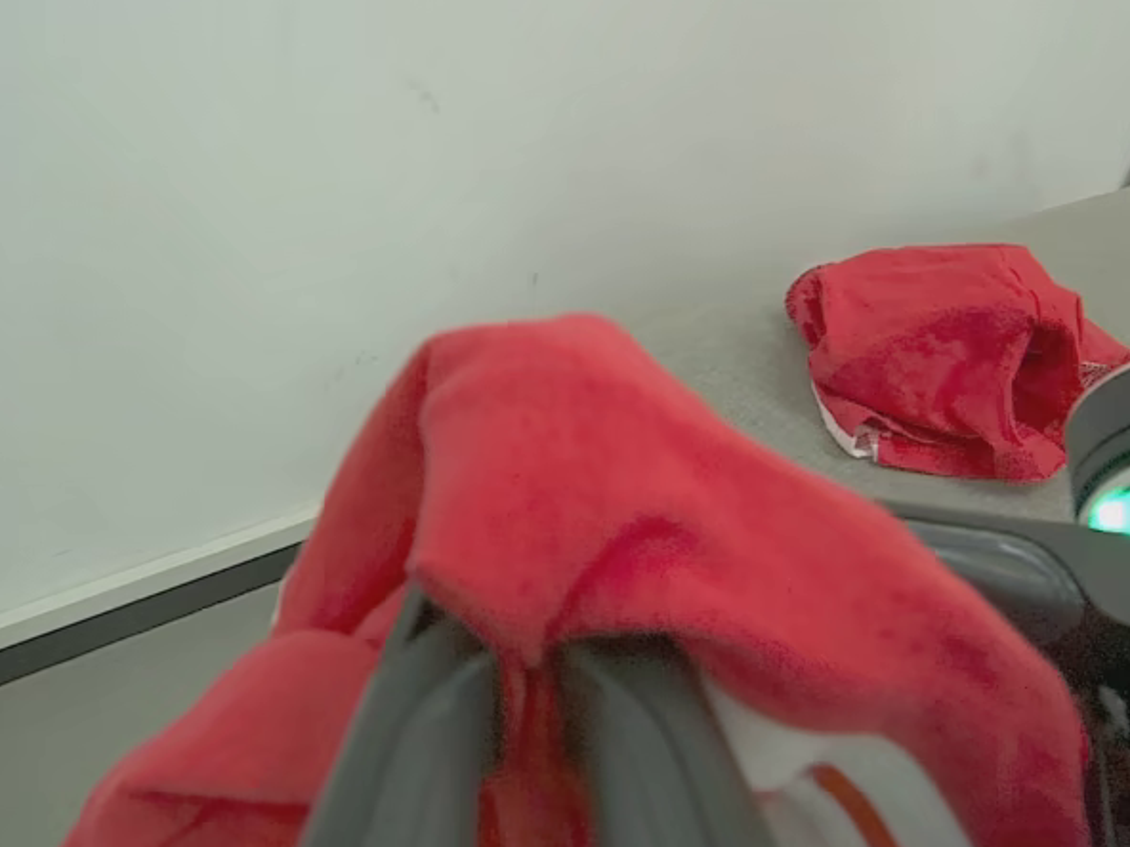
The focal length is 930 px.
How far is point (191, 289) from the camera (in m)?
0.66
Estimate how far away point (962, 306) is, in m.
0.51
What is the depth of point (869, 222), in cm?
113.6
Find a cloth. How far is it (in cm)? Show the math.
Pixel: (961, 353)
Opposite edges: (959, 247), (959, 475)
Size in pixels = 475 − 247 = 228 px
Actual size ≈ 13.5 cm
Distance from the camera = focal length × actual size ÷ size in pixels = 930 × 13.5 ÷ 228 = 55.1 cm
